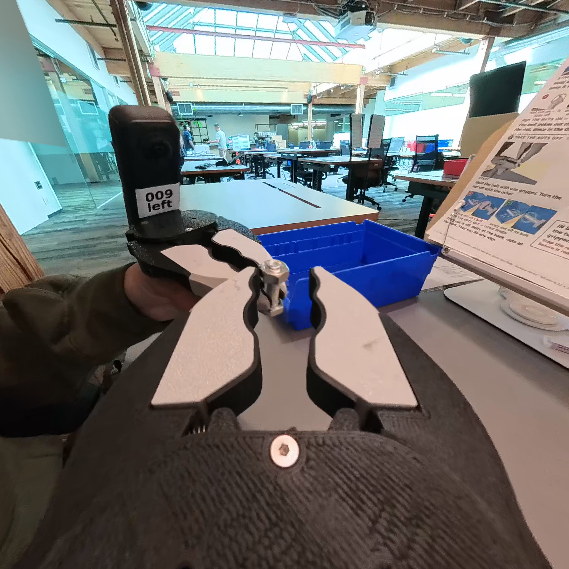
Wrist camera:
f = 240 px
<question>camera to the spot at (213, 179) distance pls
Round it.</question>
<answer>10 feet</answer>
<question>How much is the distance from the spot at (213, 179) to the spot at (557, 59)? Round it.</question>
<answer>24 feet</answer>
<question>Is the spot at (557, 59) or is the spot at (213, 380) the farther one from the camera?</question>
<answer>the spot at (557, 59)</answer>
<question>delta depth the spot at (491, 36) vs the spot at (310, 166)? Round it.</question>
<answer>4 feet</answer>
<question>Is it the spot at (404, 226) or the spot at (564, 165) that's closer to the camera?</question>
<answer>the spot at (564, 165)</answer>
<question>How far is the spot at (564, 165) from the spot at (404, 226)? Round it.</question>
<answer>10 feet</answer>
